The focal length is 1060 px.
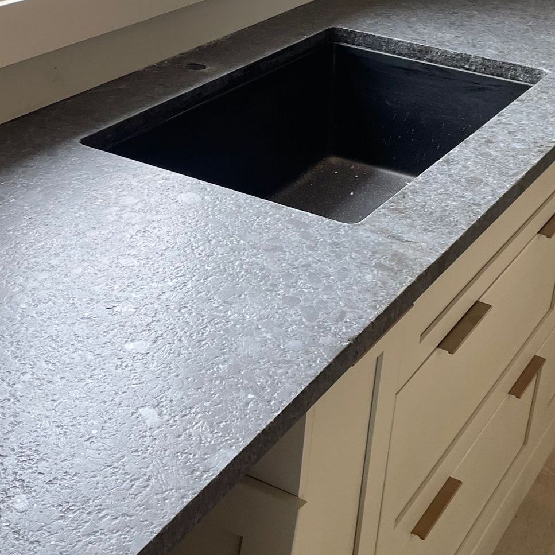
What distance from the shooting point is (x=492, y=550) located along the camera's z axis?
6.60 feet

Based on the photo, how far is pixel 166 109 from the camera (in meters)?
1.55

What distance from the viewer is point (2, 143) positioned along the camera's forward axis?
1.38 m

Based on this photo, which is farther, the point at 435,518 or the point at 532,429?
the point at 532,429

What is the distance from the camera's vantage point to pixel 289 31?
1.90m

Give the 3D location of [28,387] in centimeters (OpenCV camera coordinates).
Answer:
(-21, 9, 91)

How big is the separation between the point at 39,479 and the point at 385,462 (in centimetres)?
58

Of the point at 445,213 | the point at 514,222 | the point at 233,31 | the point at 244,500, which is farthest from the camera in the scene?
the point at 233,31

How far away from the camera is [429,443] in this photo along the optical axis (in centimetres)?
143

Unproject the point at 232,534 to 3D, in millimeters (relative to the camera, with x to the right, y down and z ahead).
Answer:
(-45, 254, 1044)

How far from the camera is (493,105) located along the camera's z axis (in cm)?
182

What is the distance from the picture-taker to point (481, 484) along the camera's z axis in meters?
1.79

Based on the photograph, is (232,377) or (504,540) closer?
(232,377)

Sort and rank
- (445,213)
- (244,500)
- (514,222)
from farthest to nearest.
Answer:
(514,222)
(445,213)
(244,500)

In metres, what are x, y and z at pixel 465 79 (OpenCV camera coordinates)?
(0.33, -0.34, 1.83)

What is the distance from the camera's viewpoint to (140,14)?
158 centimetres

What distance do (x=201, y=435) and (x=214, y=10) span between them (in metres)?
1.10

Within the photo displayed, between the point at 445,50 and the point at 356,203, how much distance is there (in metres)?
0.31

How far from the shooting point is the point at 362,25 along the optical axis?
6.38 feet

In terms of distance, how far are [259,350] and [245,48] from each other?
93 cm

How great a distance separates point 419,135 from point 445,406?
0.63 metres

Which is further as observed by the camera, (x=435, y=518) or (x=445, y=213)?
(x=435, y=518)

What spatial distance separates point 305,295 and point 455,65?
90 centimetres
